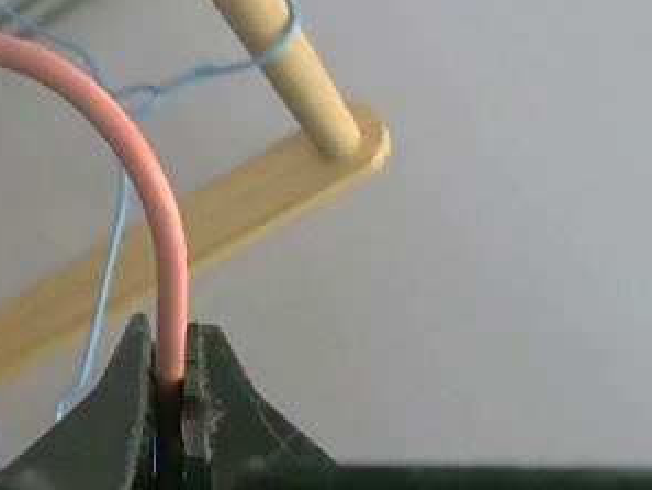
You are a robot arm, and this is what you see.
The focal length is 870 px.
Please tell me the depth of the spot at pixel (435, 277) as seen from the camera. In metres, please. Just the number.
0.657
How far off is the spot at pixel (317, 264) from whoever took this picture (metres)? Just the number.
0.667
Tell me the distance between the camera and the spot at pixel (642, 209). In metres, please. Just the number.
0.644
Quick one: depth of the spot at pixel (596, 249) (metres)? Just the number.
0.645
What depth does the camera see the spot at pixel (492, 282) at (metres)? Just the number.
0.651
